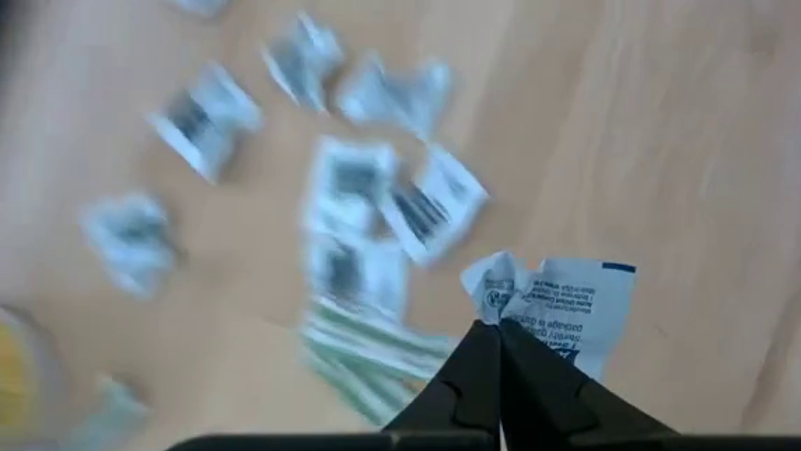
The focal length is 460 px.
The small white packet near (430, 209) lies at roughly 9.6 inches from the camera.
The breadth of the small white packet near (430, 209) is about 2.1 inches.
